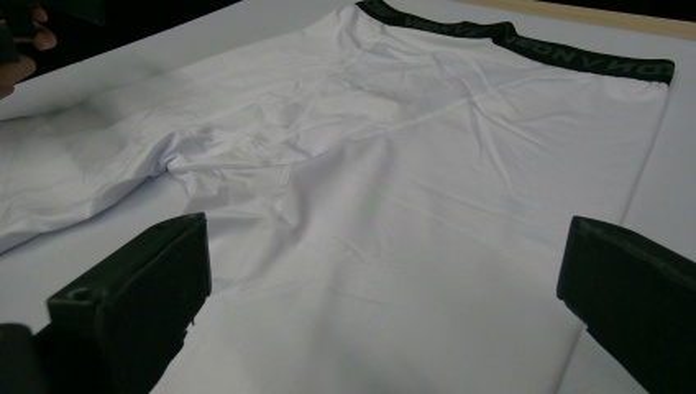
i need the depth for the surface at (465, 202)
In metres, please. 0.205m
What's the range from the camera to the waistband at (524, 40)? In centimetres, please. 32.2cm
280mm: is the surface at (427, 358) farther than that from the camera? No
